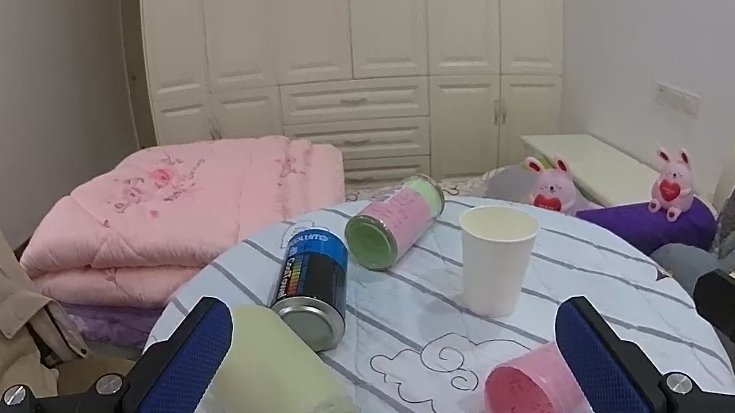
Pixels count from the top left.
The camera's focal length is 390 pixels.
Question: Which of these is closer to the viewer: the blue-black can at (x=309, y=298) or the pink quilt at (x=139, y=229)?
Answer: The blue-black can, I think.

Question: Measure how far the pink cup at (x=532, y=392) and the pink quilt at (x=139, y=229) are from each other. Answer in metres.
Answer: 0.936 metres

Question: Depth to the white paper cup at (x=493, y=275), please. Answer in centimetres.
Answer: It's about 32.1 centimetres away.

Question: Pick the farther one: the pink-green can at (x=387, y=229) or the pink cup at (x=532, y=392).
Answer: The pink-green can, it's more distant.

